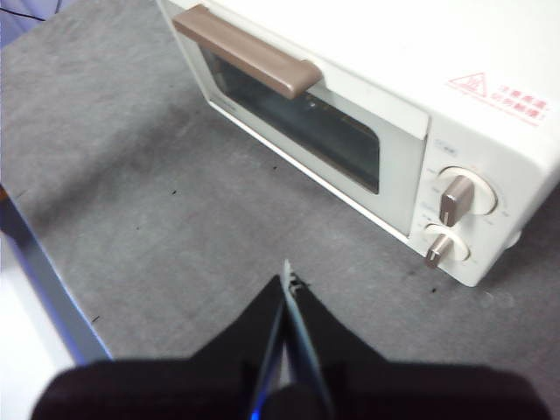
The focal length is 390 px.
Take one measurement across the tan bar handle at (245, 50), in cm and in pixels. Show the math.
True size: about 2.5 cm
Endpoints: (237, 66), (253, 36)
Apparent size = sqrt((253 - 237)^2 + (66 - 36)^2) = 34 px
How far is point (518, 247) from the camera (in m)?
0.365
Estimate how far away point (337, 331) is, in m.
0.093
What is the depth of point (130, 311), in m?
0.404
